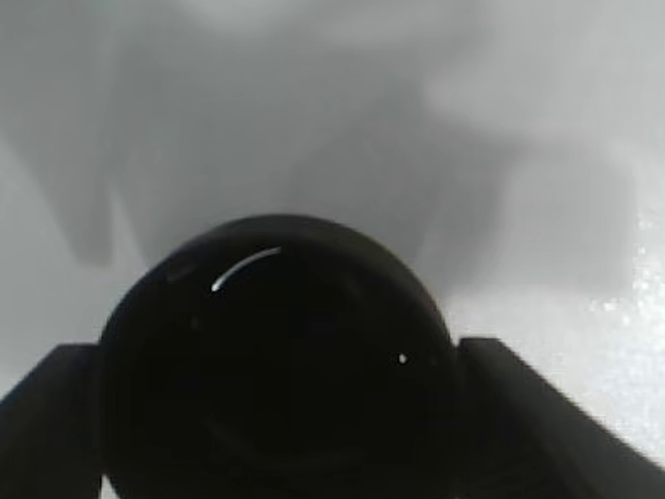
(1) Find the distance between the spot at column 379, row 163 and the camera.
A) 14.3 centimeters B) 7.6 centimeters C) 26.9 centimeters D) 50.6 centimeters
Solution: A) 14.3 centimeters
(2) What's the distance from my viewpoint to the teacup at column 274, row 396?
A) 7.6 centimeters B) 4.2 centimeters C) 24.7 centimeters D) 13.7 centimeters
Solution: D) 13.7 centimeters
(3) The spot at column 655, row 418 vs the spot at column 274, row 252: how much deeper into the scene is the first?
A) 6.6 centimeters B) 2.0 centimeters C) 11.9 centimeters D) 3.7 centimeters
Solution: B) 2.0 centimeters
(4) Distance of the spot at column 207, row 427 from the lens?
A) 4.6 centimeters B) 13.6 centimeters C) 6.6 centimeters D) 9.4 centimeters
Solution: B) 13.6 centimeters
(5) Estimate the distance from the camera to the spot at column 129, row 283.
A) 25.3 centimeters B) 15.0 centimeters
Solution: B) 15.0 centimeters
(6) Give the 3D distance separating the spot at column 642, row 313 and the teacup at column 274, row 396.
A) 12.4 centimeters B) 3.2 centimeters C) 6.3 centimeters
Solution: C) 6.3 centimeters
